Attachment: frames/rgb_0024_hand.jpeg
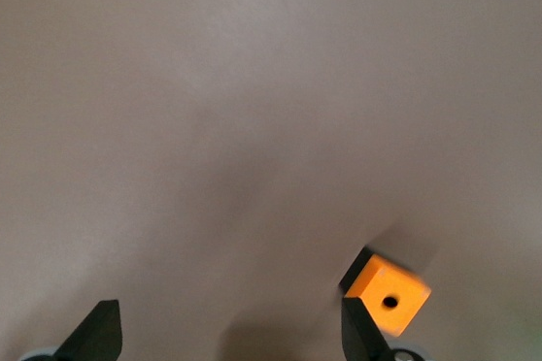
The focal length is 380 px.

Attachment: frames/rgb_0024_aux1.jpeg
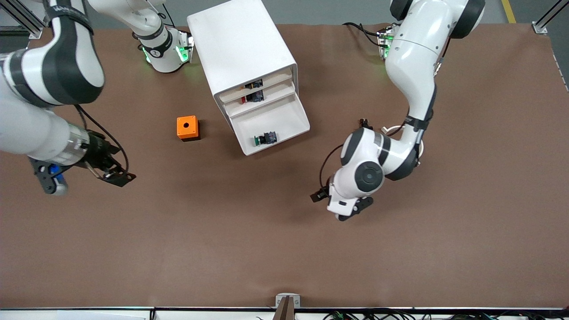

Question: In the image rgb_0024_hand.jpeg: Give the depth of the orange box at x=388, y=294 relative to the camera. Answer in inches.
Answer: 18.2 inches

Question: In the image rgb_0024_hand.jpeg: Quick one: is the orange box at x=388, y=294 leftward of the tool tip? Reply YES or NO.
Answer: NO

